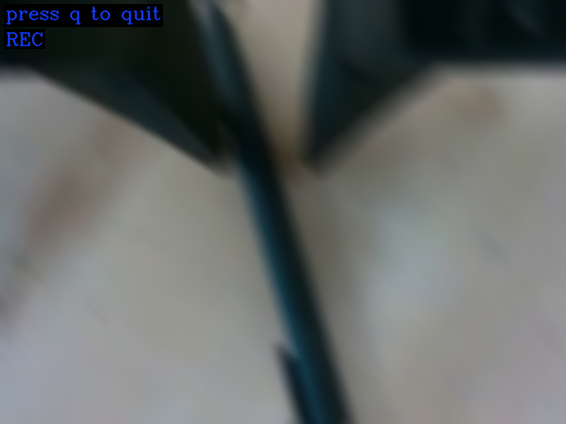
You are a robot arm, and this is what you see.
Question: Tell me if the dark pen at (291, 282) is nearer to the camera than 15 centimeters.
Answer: yes

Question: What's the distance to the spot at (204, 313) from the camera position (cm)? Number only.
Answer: 9.2

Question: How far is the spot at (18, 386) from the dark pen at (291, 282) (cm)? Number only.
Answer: 7.3

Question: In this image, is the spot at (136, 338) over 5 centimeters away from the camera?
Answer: yes

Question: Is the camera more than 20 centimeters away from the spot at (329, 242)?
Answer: no

